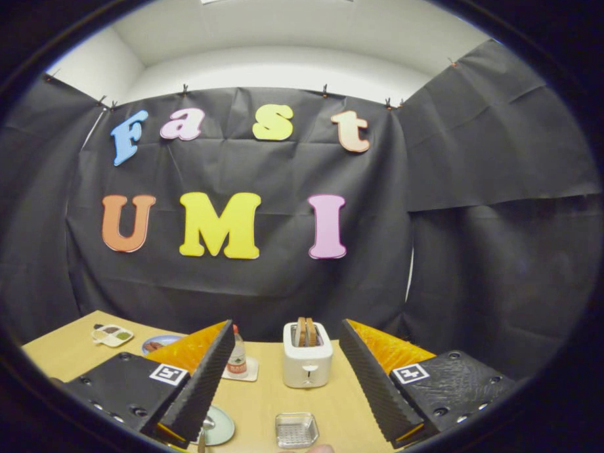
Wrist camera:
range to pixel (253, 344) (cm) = 65.2
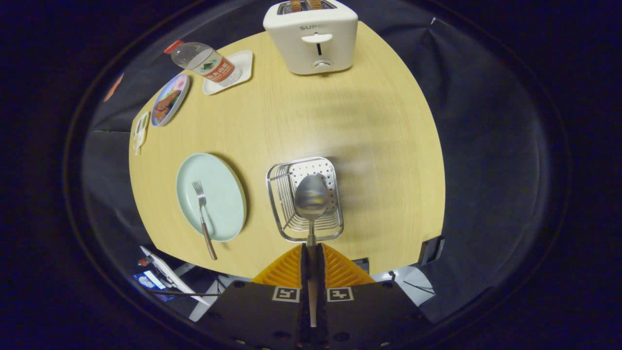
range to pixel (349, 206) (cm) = 26.5
